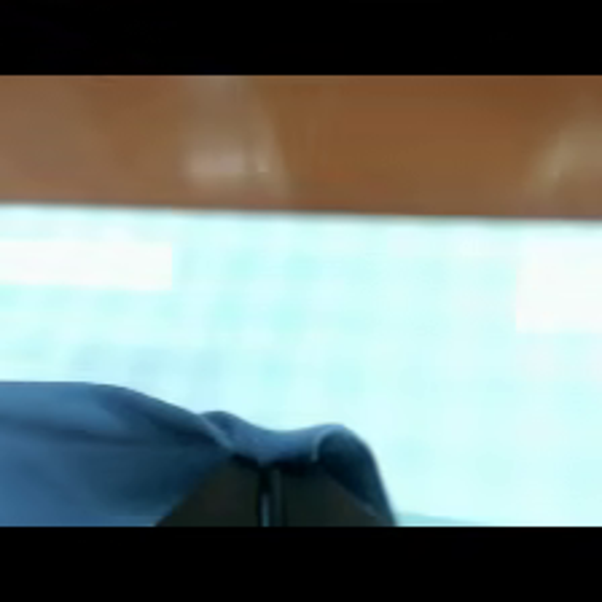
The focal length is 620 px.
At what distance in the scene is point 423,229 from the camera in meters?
0.769

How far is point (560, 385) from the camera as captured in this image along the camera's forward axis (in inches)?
25.18

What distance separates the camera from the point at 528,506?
58.3cm

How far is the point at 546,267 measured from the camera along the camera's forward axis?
71.3cm

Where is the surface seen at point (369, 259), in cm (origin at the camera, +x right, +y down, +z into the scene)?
(13.4, -9.3, 76.3)

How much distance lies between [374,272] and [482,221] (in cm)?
14.9

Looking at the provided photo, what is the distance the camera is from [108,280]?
0.818 metres

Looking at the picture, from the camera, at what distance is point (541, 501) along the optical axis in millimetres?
583

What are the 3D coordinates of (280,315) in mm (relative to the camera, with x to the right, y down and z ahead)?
(23, -23, 743)

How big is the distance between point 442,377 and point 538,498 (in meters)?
0.152

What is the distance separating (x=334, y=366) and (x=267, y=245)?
201 mm

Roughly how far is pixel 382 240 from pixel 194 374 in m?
0.288

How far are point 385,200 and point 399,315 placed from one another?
156 millimetres

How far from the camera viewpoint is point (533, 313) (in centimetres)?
68.6

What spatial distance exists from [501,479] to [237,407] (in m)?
0.281

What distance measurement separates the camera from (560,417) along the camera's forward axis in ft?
2.040

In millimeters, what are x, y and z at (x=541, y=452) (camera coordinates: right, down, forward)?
(276, 117, 607)

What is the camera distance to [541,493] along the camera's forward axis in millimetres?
587
